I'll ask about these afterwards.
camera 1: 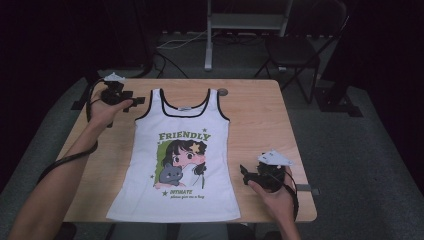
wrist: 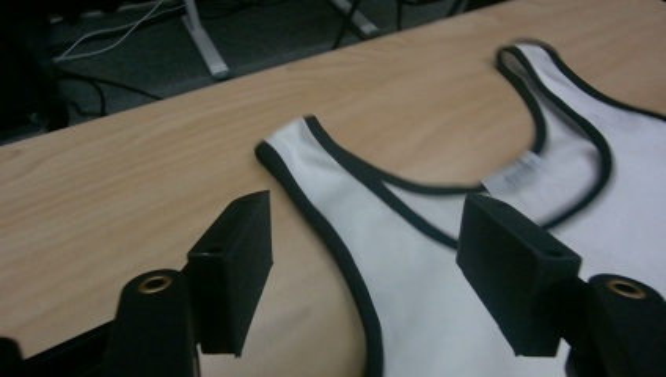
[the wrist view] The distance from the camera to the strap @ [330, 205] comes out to 215 mm.
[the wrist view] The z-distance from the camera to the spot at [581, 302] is 65 mm.
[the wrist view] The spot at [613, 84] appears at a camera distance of 311 mm.
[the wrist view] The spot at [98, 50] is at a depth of 1460 mm.
